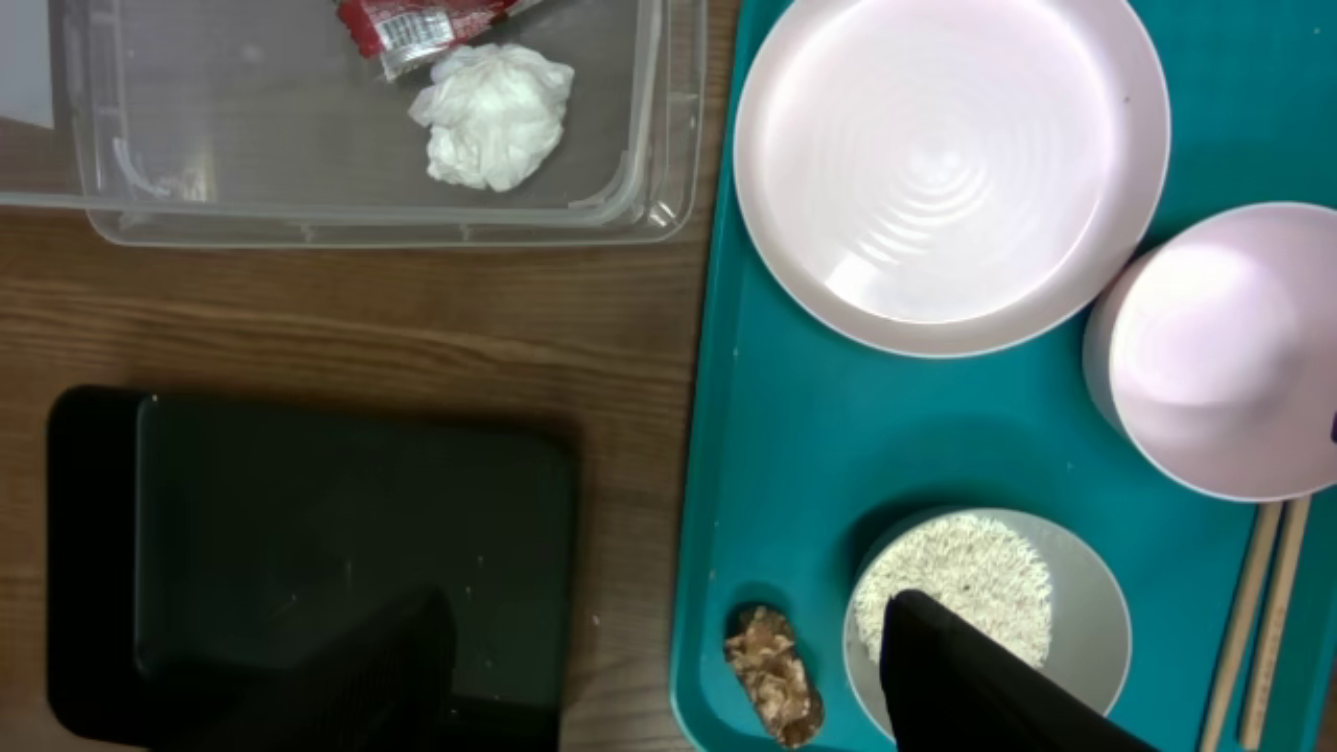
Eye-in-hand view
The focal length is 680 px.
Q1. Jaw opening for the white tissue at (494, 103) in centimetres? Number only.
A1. 7.0

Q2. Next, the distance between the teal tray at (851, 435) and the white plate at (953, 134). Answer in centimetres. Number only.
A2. 15.0

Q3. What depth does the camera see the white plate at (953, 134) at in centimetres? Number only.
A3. 31.5

